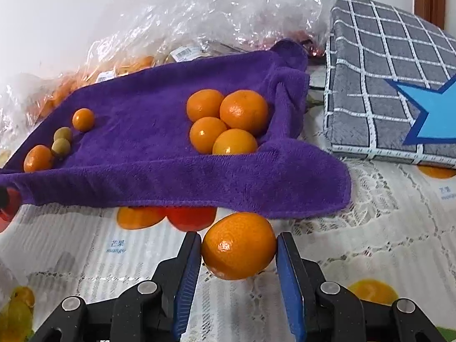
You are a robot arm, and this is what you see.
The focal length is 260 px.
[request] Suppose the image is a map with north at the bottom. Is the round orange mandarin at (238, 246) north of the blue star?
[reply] Yes
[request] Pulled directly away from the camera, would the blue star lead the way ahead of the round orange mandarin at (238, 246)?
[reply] Yes
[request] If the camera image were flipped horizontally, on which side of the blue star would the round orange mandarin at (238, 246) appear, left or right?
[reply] Right
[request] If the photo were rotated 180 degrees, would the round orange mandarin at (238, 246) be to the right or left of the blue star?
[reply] Right
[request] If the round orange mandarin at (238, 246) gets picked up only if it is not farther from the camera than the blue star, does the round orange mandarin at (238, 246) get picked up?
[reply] Yes
